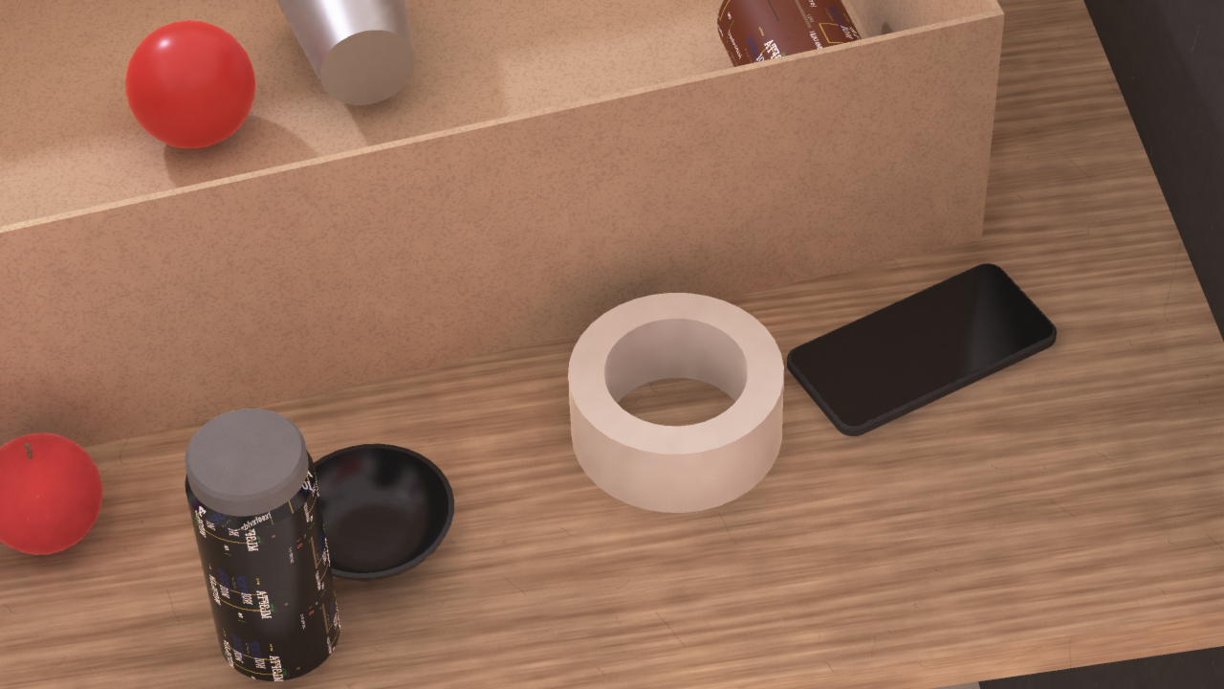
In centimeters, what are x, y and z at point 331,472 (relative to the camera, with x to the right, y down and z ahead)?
(-14.8, 6.7, 147.9)

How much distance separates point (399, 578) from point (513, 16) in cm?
43.6

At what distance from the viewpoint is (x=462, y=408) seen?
1530mm

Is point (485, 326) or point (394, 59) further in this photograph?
point (394, 59)

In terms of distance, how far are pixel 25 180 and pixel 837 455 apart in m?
0.515

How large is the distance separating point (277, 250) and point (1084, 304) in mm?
453

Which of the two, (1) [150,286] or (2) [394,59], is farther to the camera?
(2) [394,59]

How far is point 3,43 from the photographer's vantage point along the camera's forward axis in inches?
68.34

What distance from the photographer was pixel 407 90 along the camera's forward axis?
1697mm

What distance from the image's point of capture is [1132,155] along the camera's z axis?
164.8cm

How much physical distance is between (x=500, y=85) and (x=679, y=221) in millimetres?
223

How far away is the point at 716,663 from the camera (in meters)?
1.411

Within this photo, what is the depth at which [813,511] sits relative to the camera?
147.5cm

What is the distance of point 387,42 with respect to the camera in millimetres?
1641

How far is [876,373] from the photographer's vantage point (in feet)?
5.011

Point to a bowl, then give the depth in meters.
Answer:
(382,510), 1.478 meters

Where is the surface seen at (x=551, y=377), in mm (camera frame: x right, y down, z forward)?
(-33, 18, 1543)

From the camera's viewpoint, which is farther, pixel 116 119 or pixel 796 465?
pixel 116 119
